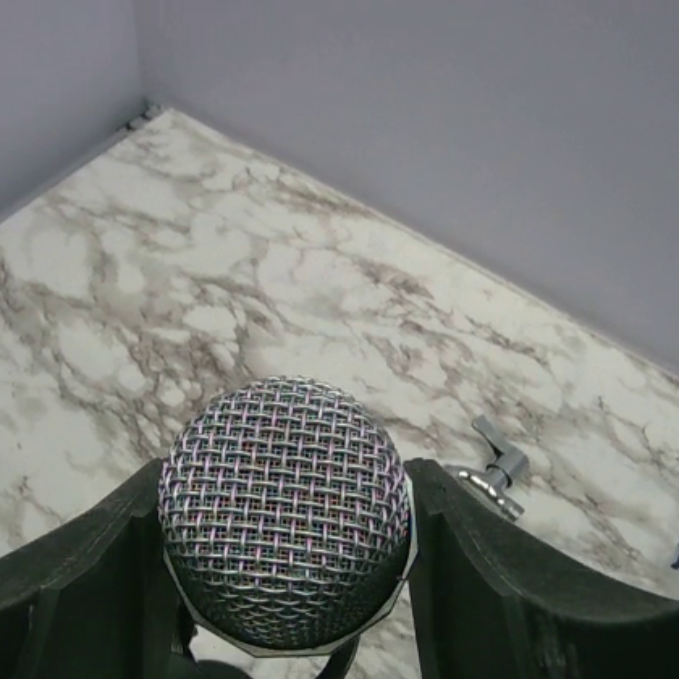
**Does the width of the microphone seen at (288, 510) exceed 8.4 centimetres?**
No

**Work out how far the microphone seen at (288, 510) is from the camera's viewpoint. Tell me briefly.**
About 10.9 centimetres.

